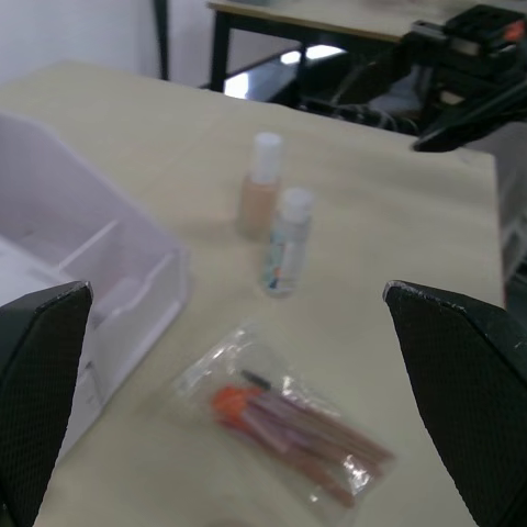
open gripper how much for the beige bottle? A rough figure will do.
Answer:
4cm
What is the longest dimension of the white cap at [267, 143]? A rough figure will do.
Answer:
5cm
With the gripper opened to 6cm, will the white cap at [267, 143] fit between the fingers?
Answer:
Yes
